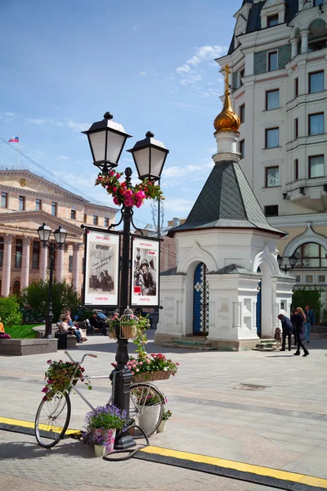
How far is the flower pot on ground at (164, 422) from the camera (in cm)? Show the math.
Edge pixels: (169, 409), (160, 432)
True size ≈ 35.6 cm
Size in the image = sqrt((169 - 160)^2 + (432 - 409)^2) = 25 px
Focal length ≈ 530 px
Depth = focal length * true size / size in the image = 530 * 35.6 / 25 = 754.7 cm
